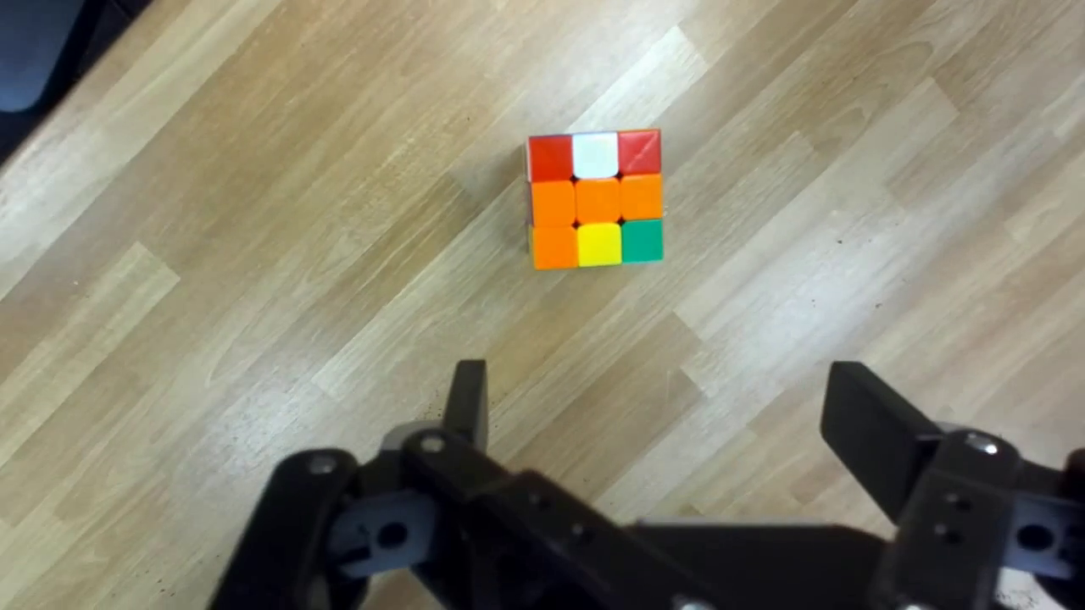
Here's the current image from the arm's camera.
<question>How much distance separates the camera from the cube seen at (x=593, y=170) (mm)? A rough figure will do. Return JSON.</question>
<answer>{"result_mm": 258}</answer>
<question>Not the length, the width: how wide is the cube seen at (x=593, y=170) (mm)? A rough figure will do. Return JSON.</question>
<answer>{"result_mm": 56}</answer>
